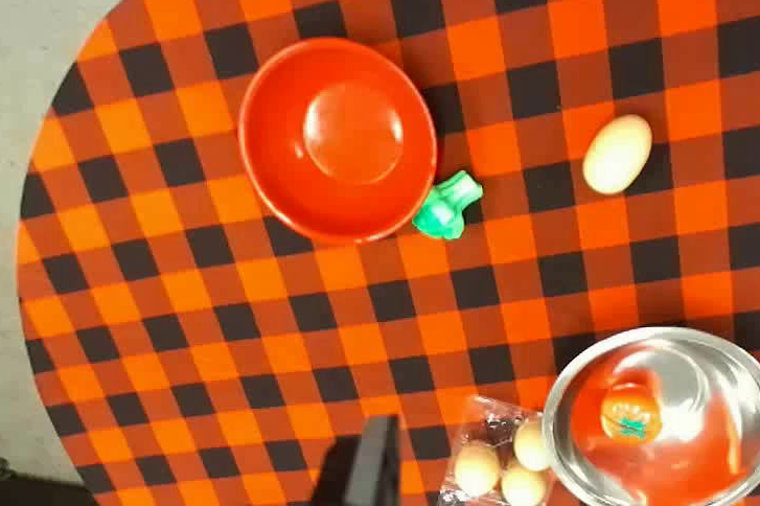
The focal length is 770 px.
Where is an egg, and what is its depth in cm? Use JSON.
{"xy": [622, 142], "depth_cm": 58.6}
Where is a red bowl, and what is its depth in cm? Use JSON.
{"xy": [339, 147], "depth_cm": 66.2}
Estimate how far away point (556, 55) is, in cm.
60.3
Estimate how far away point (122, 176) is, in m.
0.709
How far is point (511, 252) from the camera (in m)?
0.682
